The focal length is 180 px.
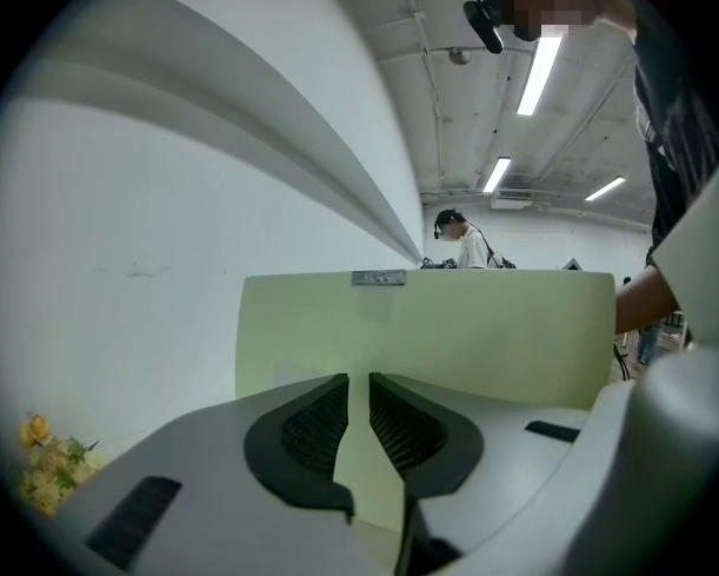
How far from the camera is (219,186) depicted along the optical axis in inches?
12.18

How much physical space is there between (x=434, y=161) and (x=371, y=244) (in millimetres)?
2827

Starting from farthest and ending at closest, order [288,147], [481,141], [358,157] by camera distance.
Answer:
[481,141]
[358,157]
[288,147]

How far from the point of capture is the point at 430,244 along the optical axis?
4.67 m

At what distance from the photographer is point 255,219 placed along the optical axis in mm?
413

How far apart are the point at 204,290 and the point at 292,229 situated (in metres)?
0.33

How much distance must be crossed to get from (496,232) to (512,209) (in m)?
0.89

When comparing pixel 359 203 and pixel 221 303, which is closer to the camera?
pixel 221 303

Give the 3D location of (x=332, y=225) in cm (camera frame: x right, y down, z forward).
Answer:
(-12.0, -27.7, 75.6)

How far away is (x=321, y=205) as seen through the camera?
0.68 m

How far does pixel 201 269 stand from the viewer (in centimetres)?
29.9

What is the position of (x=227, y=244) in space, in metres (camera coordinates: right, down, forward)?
(-0.306, -0.100, 0.350)

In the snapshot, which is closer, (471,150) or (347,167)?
(347,167)

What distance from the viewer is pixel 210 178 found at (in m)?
0.28

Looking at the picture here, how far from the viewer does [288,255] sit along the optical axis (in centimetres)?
53.3

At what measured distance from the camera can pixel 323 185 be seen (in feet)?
2.21

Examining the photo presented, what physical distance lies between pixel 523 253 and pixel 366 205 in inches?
200.03

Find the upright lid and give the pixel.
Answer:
[453,337]
